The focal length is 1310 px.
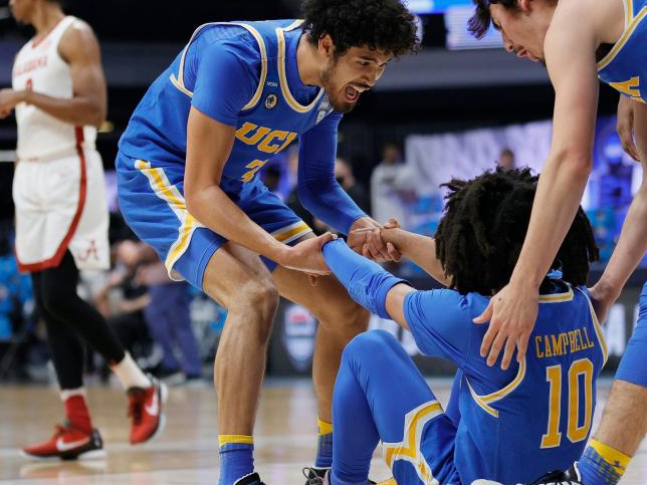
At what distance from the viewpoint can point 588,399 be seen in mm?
2941

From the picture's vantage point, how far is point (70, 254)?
5.93m

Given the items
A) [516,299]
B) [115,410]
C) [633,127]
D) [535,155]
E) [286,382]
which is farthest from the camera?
[535,155]

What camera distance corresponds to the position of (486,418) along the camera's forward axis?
2.90 metres

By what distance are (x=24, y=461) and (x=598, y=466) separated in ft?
11.1

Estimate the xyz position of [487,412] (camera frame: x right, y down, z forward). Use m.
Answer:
(0.37, 0.38, 2.90)

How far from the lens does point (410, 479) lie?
119 inches

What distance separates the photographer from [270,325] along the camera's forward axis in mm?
3455

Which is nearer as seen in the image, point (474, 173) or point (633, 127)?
point (633, 127)

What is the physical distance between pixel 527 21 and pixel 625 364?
86 cm

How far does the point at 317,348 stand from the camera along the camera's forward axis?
3.95 metres

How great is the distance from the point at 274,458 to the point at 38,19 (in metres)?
2.38

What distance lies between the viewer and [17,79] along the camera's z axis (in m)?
6.12

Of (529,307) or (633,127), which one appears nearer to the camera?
(529,307)

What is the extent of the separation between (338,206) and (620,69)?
1.21 metres

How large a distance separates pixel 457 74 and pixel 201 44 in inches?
655

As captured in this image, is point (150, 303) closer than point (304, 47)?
No

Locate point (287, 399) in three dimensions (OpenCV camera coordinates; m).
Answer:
(-0.25, 1.11, 9.27)

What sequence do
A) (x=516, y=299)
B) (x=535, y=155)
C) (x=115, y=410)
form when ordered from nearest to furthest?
(x=516, y=299) < (x=115, y=410) < (x=535, y=155)

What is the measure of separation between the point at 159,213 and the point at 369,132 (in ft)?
56.1

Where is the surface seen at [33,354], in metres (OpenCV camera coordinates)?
(-3.28, 1.28, 14.96)

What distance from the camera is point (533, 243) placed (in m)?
2.74

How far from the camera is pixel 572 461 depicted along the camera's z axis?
2979mm
